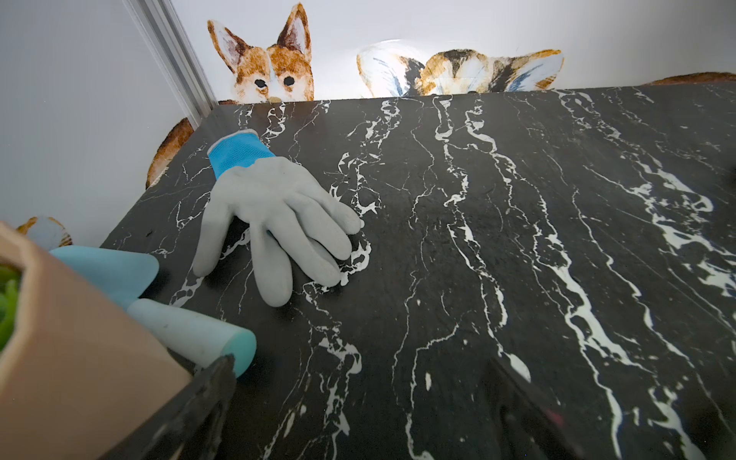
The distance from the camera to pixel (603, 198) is 0.224 m.
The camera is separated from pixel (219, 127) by 0.354 m.
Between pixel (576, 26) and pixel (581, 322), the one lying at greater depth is pixel (576, 26).
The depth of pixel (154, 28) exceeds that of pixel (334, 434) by 0.199 m.
